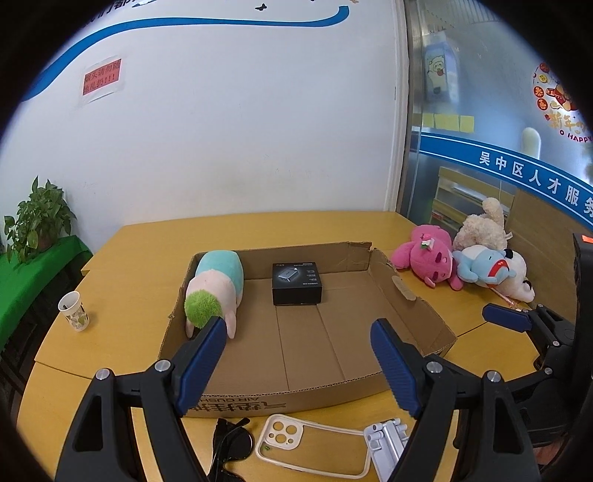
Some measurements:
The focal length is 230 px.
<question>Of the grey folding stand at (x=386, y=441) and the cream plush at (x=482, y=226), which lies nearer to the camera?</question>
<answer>the grey folding stand</answer>
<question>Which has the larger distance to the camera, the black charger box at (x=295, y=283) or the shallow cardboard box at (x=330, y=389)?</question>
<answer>the black charger box</answer>
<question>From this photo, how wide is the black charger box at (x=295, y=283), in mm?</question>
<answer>100 millimeters</answer>
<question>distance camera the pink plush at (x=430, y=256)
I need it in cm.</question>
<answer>52.2 centimeters</answer>
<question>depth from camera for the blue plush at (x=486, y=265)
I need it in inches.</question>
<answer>17.9 inches</answer>
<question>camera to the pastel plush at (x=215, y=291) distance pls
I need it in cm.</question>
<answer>34.9 centimeters</answer>
